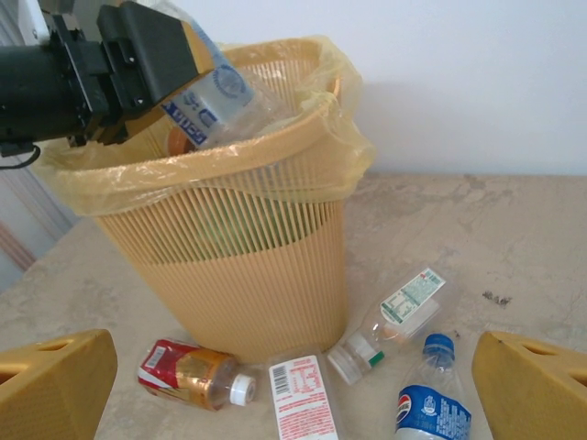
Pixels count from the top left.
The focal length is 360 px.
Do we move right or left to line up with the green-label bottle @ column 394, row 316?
Right.

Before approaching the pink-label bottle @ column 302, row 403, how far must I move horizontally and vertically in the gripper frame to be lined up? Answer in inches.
Right 0.3 inches; down 9.6 inches.

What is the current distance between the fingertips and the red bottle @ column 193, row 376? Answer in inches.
13.1 inches.

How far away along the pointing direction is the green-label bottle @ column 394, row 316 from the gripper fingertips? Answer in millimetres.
231 millimetres.

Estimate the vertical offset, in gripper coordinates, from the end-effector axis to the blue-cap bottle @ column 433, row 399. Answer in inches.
Down 8.8 inches.

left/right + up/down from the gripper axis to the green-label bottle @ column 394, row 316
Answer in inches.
Right 4.2 inches; down 7.8 inches.

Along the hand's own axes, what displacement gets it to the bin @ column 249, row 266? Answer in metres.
Left 0.039 metres; down 0.102 metres; forward 0.186 metres.

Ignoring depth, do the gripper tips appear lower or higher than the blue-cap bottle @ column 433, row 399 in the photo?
Higher.

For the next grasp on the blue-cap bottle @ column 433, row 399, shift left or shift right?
Right.

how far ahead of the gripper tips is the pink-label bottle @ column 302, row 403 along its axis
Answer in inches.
6.3 inches.

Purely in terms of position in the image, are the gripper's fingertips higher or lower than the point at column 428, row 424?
Higher.

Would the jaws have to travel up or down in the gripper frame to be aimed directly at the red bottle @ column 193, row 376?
Down.

